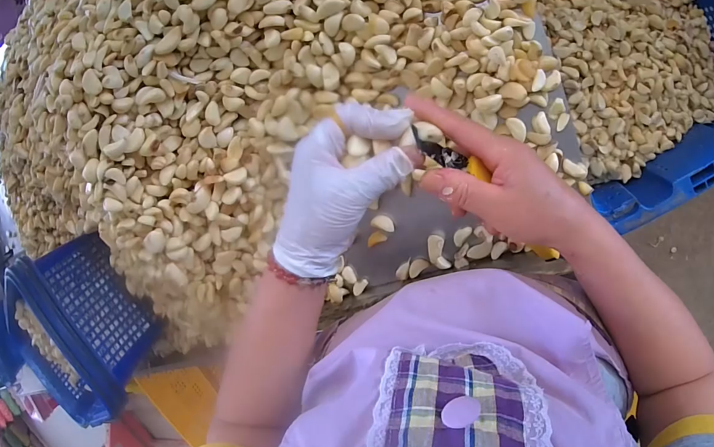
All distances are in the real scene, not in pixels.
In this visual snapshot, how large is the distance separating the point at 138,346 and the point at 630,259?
0.553 meters

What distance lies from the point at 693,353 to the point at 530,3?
0.347m

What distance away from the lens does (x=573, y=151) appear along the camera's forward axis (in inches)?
13.12

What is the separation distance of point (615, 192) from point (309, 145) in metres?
0.407

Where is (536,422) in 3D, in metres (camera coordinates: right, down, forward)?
(0.086, 0.097, 0.152)

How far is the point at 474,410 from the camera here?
15.2cm

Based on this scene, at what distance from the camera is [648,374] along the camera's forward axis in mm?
226

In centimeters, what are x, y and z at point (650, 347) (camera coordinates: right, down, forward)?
(22.8, 9.0, 21.9)

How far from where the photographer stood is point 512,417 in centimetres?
15.6

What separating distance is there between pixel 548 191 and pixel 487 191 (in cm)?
4.1

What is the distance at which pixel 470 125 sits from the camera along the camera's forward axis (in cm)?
24.1

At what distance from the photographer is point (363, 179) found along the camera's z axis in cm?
24.6

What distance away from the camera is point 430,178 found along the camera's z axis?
0.245m

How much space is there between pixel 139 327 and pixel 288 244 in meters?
0.317

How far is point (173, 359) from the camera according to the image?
0.555 m

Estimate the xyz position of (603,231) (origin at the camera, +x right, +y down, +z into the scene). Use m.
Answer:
(0.171, 0.000, 0.225)

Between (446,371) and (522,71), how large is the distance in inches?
10.61

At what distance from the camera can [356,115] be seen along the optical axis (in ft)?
0.821
